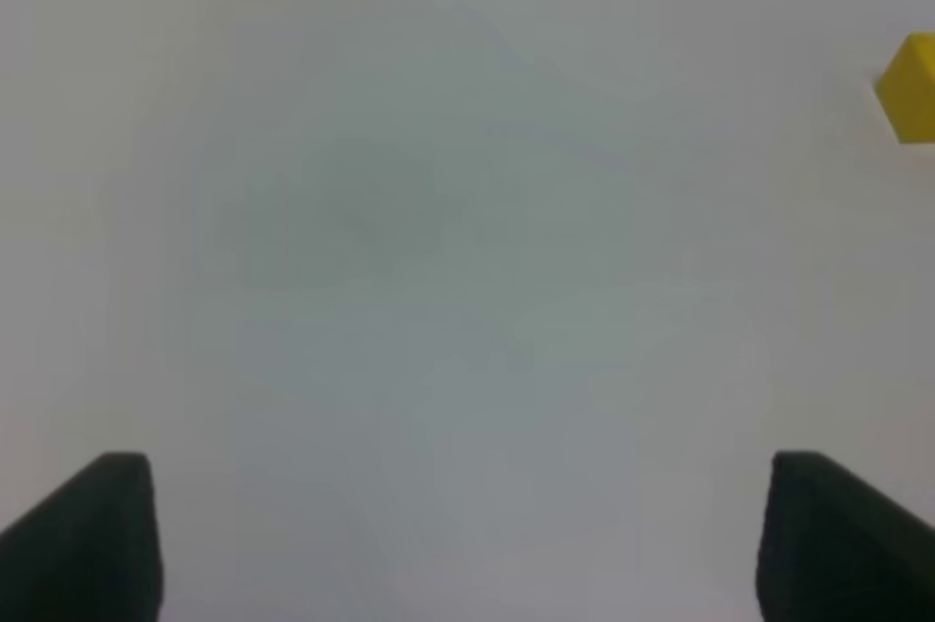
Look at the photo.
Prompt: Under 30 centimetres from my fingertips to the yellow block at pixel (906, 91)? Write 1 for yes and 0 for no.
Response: 0

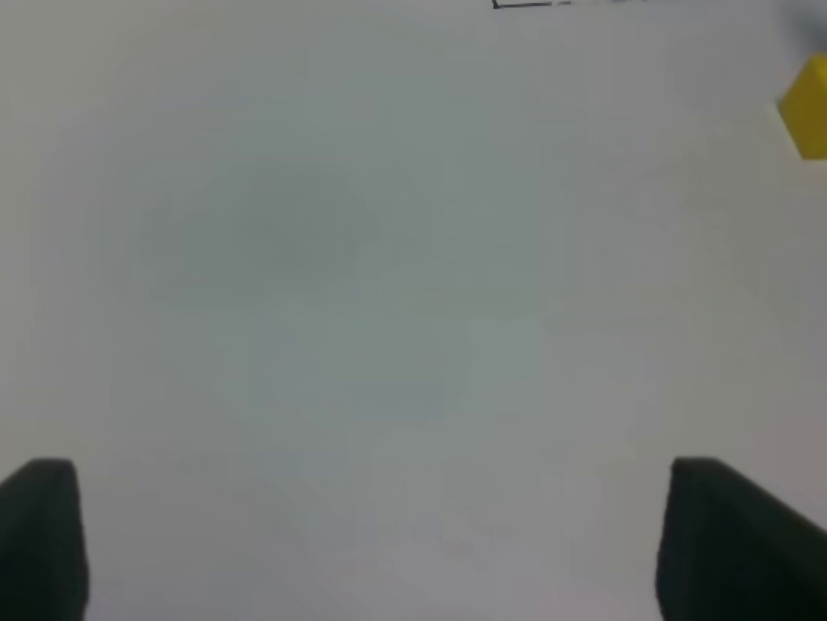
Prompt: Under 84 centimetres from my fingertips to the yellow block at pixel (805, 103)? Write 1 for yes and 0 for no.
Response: 1

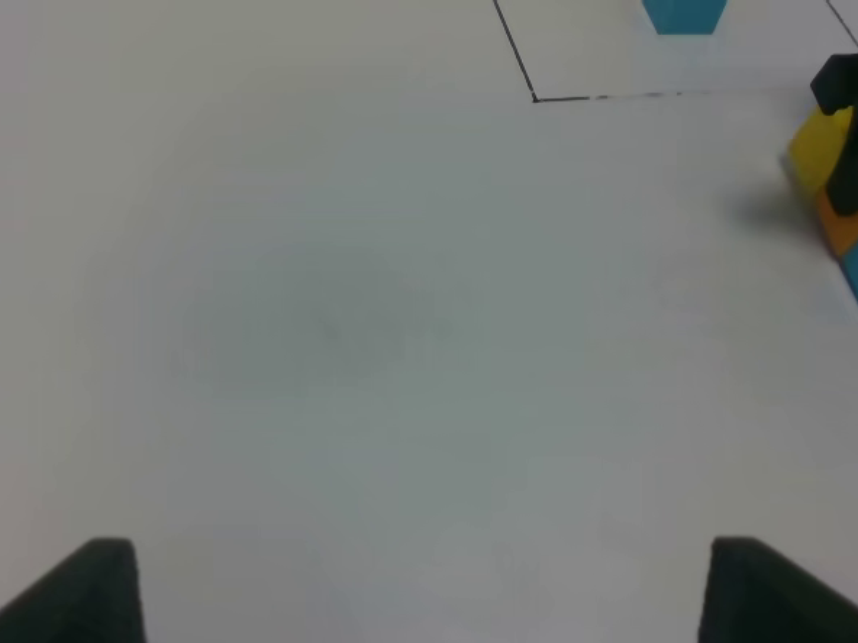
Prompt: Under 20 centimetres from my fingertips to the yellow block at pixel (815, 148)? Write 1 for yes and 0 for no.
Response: 0

